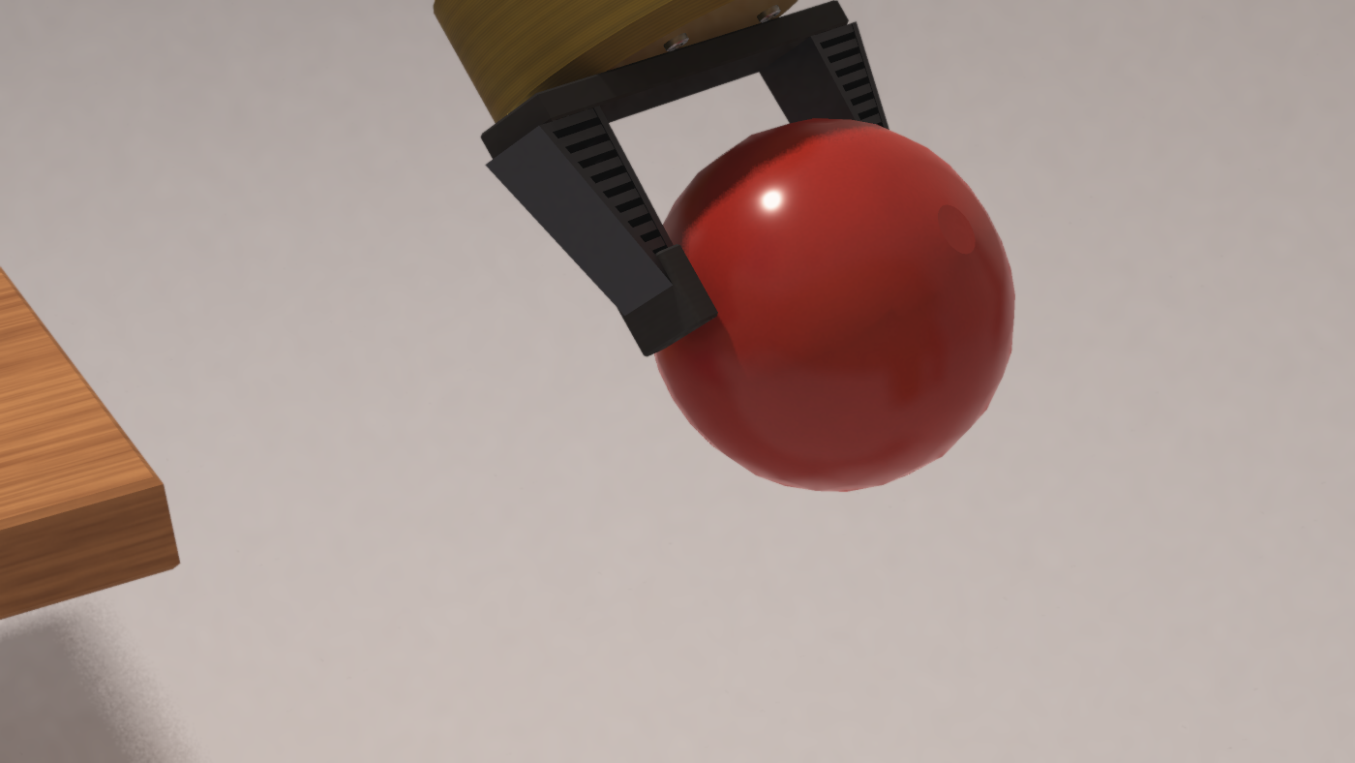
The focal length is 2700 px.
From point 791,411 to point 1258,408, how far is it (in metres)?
1.68

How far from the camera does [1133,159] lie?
2723mm

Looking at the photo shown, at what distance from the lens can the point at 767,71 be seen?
58.3cm

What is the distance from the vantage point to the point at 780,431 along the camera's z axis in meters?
0.52

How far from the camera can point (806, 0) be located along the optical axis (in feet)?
11.29

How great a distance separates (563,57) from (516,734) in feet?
4.32

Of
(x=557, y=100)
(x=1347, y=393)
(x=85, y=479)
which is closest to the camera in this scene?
(x=557, y=100)

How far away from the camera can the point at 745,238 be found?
1.683 feet

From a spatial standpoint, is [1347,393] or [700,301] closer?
[700,301]

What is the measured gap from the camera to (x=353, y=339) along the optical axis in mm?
2514

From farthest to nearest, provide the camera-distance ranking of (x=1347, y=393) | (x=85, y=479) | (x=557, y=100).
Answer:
(x=1347, y=393)
(x=85, y=479)
(x=557, y=100)

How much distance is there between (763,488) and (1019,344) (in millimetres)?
328

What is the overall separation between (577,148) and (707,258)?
1.28 inches

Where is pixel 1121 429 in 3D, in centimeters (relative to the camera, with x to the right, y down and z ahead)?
(35.0, 3.8, 212.9)

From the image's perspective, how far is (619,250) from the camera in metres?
0.51

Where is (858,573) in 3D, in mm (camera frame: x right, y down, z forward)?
(131, 139, 1954)

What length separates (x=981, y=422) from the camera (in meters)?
2.17

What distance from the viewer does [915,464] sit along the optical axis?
531mm

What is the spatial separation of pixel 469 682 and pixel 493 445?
0.41 metres

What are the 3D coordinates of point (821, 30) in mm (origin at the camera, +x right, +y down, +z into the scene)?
(31, -75, 578)

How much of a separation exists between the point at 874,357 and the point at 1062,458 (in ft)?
5.27

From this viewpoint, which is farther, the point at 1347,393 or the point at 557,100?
the point at 1347,393
